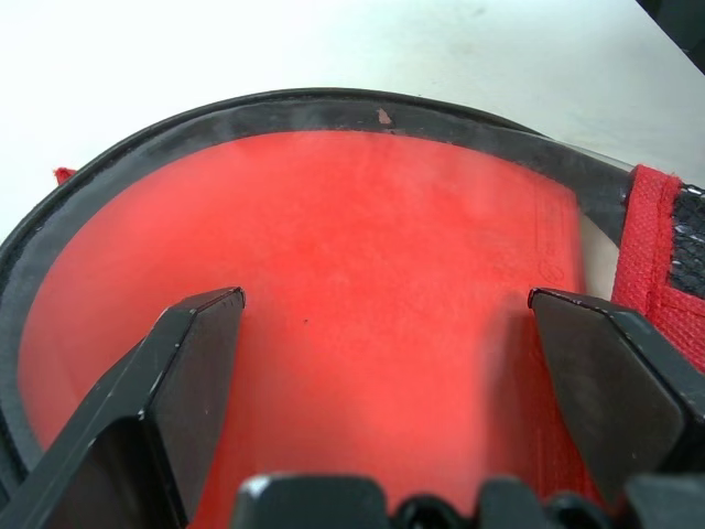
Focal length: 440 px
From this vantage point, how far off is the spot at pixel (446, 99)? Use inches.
Approximately 7.4 in.
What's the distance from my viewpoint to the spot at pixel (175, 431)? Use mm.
I'd estimate 63 mm.
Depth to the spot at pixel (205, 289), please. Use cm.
That's 11.0 cm.
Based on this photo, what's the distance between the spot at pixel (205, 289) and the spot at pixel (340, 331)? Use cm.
Around 3.6 cm, point to point.
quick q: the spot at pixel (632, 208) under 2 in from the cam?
Nope.
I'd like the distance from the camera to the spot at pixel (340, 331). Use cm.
10.7 cm or so.
